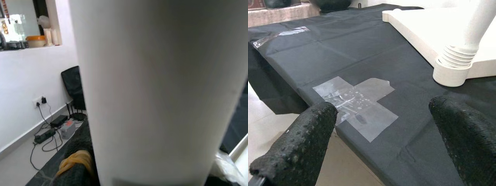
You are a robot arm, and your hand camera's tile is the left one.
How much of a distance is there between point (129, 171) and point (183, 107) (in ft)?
0.111

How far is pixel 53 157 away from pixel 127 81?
1.181 ft

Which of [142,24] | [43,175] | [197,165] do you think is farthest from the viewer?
[43,175]

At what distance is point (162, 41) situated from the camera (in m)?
0.040

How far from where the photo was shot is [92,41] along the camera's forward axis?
0.046 meters

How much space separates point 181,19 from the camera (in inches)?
1.49

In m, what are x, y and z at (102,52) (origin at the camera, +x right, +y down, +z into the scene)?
(-0.007, -0.011, 0.046)

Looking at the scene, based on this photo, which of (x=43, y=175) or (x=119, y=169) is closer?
(x=119, y=169)

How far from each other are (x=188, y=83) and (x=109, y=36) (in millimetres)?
26

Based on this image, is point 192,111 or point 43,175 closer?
point 192,111

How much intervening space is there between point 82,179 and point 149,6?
6.3 centimetres

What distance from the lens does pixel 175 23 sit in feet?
0.126

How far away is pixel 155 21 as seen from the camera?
0.039 metres

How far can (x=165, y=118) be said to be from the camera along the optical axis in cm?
5.0

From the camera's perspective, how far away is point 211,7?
0.036 meters

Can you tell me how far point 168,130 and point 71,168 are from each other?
41mm

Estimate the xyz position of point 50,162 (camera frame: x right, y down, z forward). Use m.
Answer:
(-0.157, 0.147, 0.325)

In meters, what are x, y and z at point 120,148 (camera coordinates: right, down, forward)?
(-0.002, 0.021, 0.057)

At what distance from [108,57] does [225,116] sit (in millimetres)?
42

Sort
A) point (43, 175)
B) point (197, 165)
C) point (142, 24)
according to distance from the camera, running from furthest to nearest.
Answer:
1. point (43, 175)
2. point (197, 165)
3. point (142, 24)

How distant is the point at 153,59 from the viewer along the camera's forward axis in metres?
0.043

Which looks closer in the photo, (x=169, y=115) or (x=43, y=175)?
(x=169, y=115)

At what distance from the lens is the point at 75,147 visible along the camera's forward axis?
69 mm
